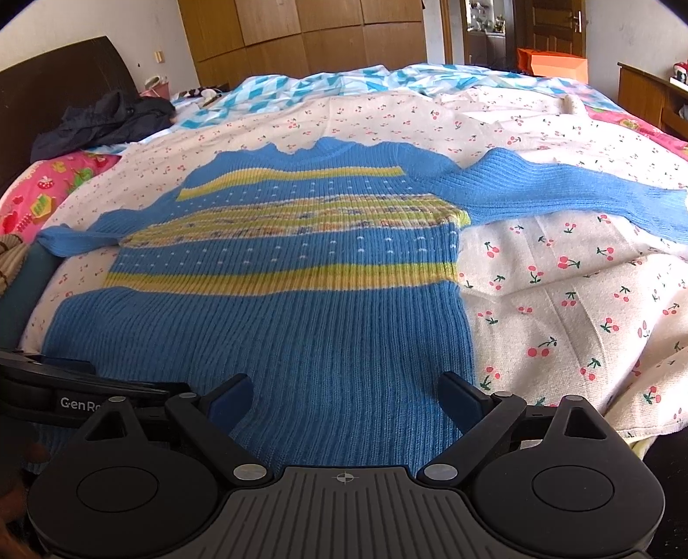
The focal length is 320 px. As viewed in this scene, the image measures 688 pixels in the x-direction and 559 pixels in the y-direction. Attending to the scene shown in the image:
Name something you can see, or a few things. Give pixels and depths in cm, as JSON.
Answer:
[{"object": "cherry-print sheet", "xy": [564, 303], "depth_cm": 16.7}]

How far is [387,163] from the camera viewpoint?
1.104 feet

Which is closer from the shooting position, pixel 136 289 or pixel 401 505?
pixel 401 505

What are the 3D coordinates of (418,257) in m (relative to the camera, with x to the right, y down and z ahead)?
(0.050, -0.015, 0.217)

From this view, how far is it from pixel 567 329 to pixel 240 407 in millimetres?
175

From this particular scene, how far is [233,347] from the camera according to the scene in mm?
183

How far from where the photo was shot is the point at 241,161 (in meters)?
0.356

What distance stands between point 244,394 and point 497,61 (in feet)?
16.345

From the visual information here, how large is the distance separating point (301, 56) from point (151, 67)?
1.013 m

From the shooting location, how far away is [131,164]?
0.566m

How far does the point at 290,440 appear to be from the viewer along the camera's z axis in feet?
0.458

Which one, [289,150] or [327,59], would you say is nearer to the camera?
[289,150]

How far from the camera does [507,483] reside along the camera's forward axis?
46 mm

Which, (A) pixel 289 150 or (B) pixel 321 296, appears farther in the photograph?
(A) pixel 289 150

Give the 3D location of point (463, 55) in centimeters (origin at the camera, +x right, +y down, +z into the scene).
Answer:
(145.0, -278.1, 312.2)

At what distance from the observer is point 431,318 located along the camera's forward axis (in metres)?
0.177

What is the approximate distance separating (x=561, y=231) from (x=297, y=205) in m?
0.230

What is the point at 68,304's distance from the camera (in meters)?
0.213
